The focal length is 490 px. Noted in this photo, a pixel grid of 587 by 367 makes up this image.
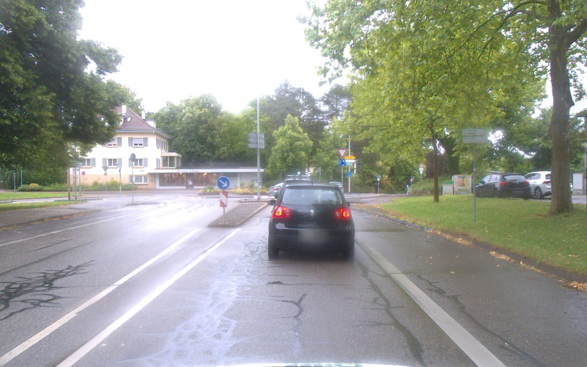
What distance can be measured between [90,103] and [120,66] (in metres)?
2.21

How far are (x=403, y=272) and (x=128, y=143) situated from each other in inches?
3041

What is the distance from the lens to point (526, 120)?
136 ft

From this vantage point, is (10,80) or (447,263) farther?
(10,80)

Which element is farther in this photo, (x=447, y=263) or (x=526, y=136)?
(x=526, y=136)

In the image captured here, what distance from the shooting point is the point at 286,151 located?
72581 millimetres

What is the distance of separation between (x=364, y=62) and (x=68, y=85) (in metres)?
17.9

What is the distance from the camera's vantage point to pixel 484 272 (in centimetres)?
877

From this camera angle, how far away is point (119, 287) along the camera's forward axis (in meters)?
7.04

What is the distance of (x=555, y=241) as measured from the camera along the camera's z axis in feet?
36.2

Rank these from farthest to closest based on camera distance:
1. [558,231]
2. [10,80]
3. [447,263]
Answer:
[10,80]
[558,231]
[447,263]

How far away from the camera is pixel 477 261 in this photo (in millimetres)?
9987

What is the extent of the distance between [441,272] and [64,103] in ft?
84.1

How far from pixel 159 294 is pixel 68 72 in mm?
19756

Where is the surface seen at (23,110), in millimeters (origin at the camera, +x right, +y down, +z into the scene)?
(-12150, -2944, 21797)

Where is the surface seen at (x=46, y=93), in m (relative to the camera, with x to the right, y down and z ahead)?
(-12.11, -3.99, 23.75)

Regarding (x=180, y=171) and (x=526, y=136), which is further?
(x=180, y=171)

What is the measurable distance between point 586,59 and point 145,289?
68.2 feet

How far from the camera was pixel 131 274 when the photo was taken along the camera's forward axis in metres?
7.93

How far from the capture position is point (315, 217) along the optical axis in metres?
9.17

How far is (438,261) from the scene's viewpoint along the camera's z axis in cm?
980

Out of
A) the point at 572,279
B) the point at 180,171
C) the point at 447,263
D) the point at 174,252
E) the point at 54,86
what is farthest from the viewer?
the point at 180,171

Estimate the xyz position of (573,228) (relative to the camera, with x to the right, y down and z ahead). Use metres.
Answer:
(6.99, 1.16, 12.56)
